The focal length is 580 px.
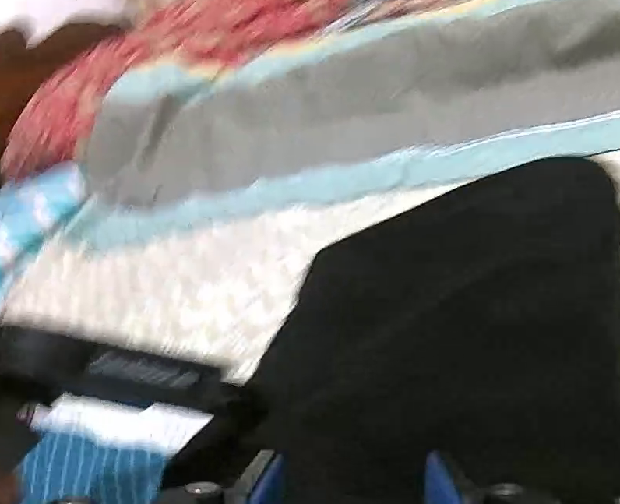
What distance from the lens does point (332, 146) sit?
80.7cm

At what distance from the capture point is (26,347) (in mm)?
165

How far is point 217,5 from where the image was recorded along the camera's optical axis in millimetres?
1369

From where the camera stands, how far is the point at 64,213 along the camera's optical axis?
0.98 m

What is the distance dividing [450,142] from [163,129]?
549 mm

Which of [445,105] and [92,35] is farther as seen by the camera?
[92,35]

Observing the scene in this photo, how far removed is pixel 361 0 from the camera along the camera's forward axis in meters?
1.11

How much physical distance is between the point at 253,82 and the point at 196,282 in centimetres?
43.1

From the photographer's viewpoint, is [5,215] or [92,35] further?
[92,35]

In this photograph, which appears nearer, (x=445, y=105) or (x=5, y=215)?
(x=445, y=105)

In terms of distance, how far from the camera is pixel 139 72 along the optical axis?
1110mm

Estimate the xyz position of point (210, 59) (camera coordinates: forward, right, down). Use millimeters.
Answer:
(1153, -207, -401)

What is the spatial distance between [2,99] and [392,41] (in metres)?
0.97

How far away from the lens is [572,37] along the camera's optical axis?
24.73 inches

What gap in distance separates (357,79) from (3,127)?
88.3 cm

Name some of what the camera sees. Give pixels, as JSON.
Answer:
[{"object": "pants", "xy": [465, 326]}]

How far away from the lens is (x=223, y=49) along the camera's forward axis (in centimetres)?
118.7

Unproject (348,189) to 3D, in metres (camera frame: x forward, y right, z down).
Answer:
(0.688, 0.045, -0.074)
